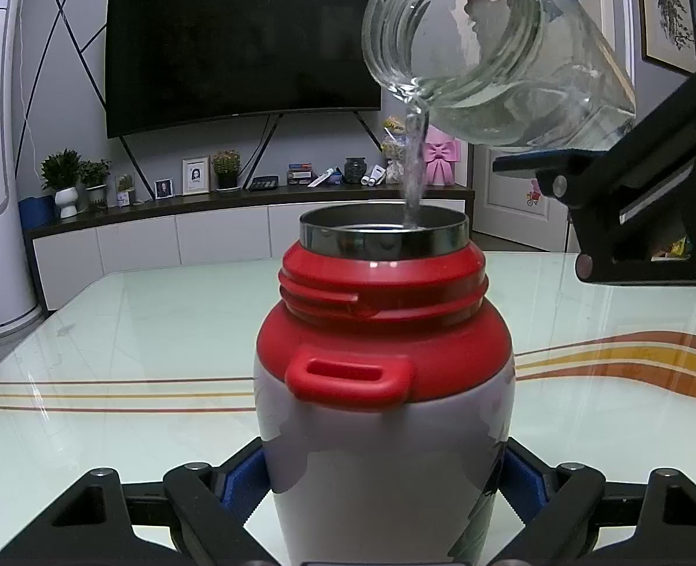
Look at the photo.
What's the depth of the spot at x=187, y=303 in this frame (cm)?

44

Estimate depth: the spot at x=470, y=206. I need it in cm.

156

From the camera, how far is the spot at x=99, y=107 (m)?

1.63

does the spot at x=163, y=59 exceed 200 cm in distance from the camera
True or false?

false

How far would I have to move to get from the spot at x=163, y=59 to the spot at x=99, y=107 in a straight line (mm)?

401

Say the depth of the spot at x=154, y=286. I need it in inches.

20

